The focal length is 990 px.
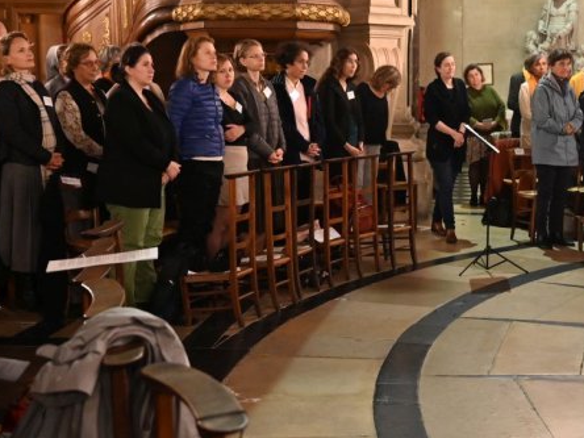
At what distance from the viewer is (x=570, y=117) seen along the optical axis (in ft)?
25.2

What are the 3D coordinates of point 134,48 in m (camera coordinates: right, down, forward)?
(-0.81, -0.90, 5.33)

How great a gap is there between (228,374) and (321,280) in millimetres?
2123

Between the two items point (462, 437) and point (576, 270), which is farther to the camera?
point (576, 270)

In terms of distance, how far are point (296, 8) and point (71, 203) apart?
3.09 meters

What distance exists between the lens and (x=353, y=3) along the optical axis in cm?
935

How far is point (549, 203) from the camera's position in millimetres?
8096

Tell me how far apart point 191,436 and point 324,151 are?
5.41 m

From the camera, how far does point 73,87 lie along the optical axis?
608 cm

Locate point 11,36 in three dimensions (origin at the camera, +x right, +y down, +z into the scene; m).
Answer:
(-1.53, -1.02, 5.75)

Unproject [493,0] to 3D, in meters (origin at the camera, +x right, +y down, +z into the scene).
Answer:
(3.25, -3.52, 15.64)

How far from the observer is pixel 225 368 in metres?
4.81

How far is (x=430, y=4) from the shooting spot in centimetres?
1589

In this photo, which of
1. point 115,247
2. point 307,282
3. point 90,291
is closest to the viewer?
point 90,291

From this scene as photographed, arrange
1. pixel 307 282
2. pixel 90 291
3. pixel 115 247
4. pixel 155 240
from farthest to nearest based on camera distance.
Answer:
pixel 307 282, pixel 155 240, pixel 115 247, pixel 90 291

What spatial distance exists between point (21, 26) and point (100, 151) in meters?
9.71

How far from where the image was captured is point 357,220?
23.3 feet

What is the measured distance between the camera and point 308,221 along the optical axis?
6.91 m

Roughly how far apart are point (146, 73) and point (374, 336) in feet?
6.04

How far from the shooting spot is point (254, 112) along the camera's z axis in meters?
6.40

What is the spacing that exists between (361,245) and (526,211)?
2429 millimetres

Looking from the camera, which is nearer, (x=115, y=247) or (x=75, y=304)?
(x=115, y=247)
